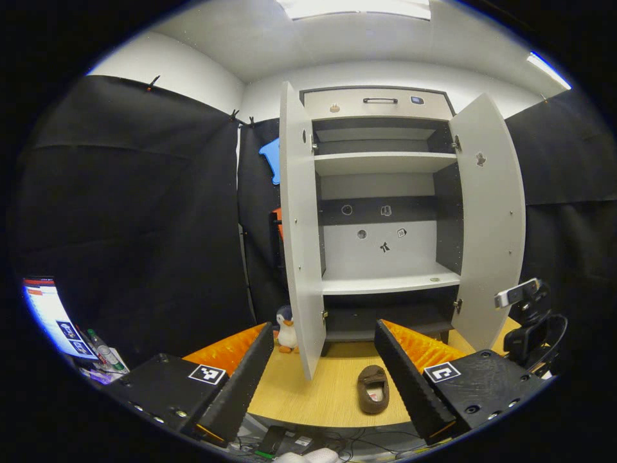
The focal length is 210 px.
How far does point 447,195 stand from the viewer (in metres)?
0.638

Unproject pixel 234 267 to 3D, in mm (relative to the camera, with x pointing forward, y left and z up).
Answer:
(1153, 440, -242)

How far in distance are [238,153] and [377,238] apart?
1.062 m

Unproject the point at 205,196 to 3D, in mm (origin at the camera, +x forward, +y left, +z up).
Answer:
(958, 533, 205)

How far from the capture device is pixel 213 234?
100.4cm

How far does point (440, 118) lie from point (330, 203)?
0.593 metres

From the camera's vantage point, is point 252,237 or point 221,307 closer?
point 221,307

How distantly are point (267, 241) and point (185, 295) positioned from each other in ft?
2.039

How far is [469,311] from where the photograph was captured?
42.8cm

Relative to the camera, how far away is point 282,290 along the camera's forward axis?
4.104 feet

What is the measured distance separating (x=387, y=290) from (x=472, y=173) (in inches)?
18.36

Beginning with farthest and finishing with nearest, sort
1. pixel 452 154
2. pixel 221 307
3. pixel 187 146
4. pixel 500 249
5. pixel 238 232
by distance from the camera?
pixel 238 232 → pixel 221 307 → pixel 187 146 → pixel 452 154 → pixel 500 249

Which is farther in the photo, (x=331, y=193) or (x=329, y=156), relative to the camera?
(x=331, y=193)

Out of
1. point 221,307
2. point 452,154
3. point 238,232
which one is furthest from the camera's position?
point 238,232

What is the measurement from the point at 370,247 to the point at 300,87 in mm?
1669

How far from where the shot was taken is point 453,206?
1.936ft

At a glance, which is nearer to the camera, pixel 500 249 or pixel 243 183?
pixel 500 249

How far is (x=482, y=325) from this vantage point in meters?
0.340

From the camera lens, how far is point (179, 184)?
788 millimetres

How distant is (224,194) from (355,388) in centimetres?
118.5

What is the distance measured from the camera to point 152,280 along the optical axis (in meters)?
0.621

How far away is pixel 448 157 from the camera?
0.505 metres

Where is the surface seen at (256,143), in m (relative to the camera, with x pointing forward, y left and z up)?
(1.236, 0.356, 0.664)
